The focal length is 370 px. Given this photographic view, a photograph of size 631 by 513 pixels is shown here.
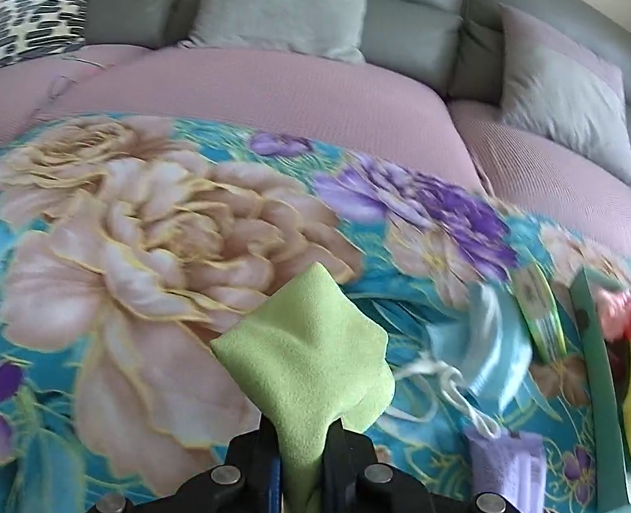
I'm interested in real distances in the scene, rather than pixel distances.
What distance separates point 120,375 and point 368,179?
0.928ft

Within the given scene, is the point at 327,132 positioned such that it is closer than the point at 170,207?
No

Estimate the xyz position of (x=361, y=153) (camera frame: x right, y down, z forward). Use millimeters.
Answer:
(53, -118, 408)

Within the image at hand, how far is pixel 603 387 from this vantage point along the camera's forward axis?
201 millimetres

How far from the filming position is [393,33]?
0.79m

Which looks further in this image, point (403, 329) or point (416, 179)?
point (416, 179)

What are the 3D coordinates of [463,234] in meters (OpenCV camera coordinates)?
(0.137, -0.023, 0.323)

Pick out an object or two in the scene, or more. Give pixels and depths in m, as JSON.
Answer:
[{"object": "tabletop", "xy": [56, 377], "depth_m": 0.163}, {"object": "green cloth", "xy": [306, 370], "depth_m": 0.096}]

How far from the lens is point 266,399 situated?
0.302 ft

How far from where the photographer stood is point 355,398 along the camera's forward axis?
0.10 m

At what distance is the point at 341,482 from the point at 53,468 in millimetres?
158

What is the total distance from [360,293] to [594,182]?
2.096 ft

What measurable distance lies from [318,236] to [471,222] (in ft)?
0.54

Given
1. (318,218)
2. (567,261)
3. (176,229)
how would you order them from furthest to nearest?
(567,261) → (318,218) → (176,229)

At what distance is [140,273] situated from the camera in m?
0.23

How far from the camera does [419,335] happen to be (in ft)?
0.75

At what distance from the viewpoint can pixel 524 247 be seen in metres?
0.33

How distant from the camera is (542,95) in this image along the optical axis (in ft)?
2.11
